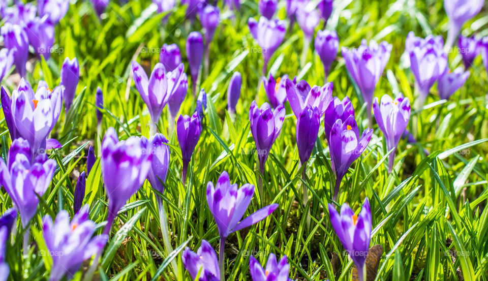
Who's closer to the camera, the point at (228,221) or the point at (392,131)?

point at (228,221)

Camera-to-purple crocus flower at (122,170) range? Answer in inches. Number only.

21.7

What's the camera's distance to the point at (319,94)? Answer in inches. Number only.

28.9

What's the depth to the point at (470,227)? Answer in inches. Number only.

27.8

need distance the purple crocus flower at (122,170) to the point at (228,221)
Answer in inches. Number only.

4.6

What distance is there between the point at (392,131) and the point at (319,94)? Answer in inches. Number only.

4.0

